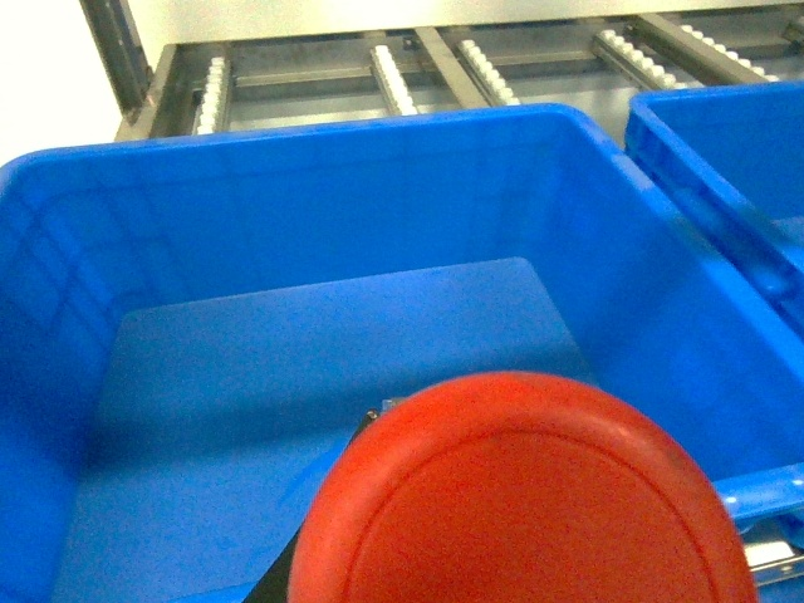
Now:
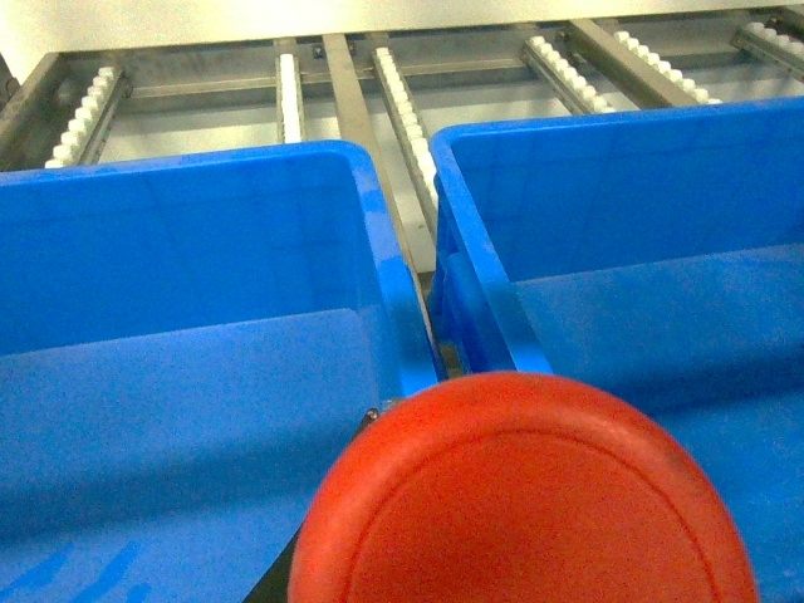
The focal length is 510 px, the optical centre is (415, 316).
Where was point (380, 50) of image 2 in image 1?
[466, 43]
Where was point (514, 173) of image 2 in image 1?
[685, 134]
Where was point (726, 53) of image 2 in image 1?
[778, 45]
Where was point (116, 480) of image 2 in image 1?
[360, 396]
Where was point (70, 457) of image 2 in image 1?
[314, 379]
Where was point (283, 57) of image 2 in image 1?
[378, 48]
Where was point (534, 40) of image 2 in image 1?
[605, 33]
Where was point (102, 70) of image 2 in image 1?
[214, 60]
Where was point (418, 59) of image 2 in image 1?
[499, 51]
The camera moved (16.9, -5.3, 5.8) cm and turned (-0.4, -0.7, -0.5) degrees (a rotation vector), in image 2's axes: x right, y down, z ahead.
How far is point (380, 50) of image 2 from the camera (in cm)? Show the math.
Match in image 1: (466, 43)
Lens distortion: small
Without the rotation = (466, 43) rotated by (0.4, 0.7, 0.5) degrees = (475, 39)
Shift in x = 475 - 380 = 95 px
Pixels from centre = 475 - 415 = 60 px
Depth = (focal length * move right - pixels from centre * move ahead) / shift = (510 * 16.9 - 60 * 5.8) / 95 = (8619 - 348) / 95 = 8271 / 95 = 87.1 cm
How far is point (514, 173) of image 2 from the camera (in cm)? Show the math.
Match in image 1: (685, 134)
Lens distortion: small
Without the rotation = (685, 134) rotated by (0.4, 0.7, 0.5) degrees = (695, 131)
Shift in x = 695 - 514 = 181 px
Pixels from centre = 695 - 415 = 280 px
Depth = (focal length * move right - pixels from centre * move ahead) / shift = (510 * 16.9 - 280 * 5.8) / 181 = (8619 - 1624) / 181 = 6995 / 181 = 38.6 cm
